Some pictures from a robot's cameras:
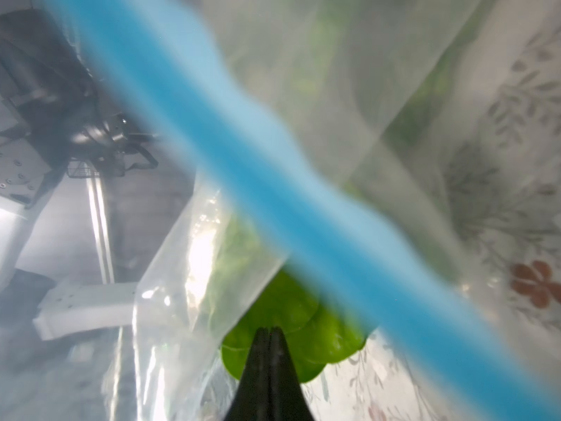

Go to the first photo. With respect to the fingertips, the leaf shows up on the right side of the frame.
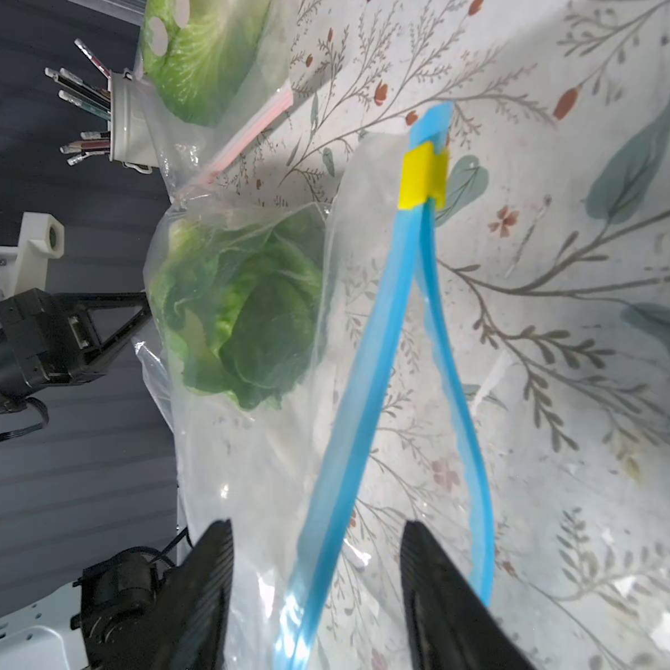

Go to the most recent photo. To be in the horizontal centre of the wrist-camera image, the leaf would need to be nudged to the left.
